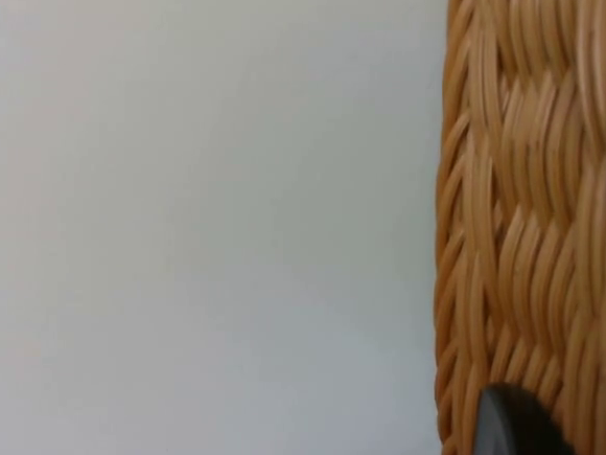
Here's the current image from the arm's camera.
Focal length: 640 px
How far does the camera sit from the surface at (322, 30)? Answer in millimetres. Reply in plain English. Seen from the camera, the surface at (322, 30) lies at a depth of 277 mm.
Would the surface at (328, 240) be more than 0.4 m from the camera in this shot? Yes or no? no
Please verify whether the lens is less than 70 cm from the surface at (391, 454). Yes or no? yes
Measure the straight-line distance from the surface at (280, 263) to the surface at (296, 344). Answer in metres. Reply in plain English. The Euclidean distance from the surface at (280, 263) to the surface at (296, 344) measures 0.038 m.
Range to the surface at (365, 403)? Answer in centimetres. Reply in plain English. The distance from the camera to the surface at (365, 403) is 30.2 cm.
